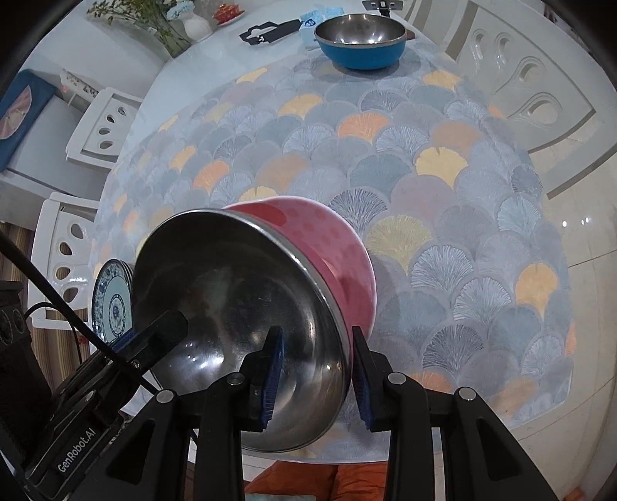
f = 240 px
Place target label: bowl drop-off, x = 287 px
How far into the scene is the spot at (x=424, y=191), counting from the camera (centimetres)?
18.7 cm from the camera.

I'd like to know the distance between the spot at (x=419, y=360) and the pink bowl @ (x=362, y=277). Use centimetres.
That's roughly 9.5 cm.

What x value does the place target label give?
287 px

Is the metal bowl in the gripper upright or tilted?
tilted

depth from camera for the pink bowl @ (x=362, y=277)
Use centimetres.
13.5 cm.

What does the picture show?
A black robot gripper holds a metal bowl near a pink dish on a table with a fan-patterned cloth, with white chairs around it.

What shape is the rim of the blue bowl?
round

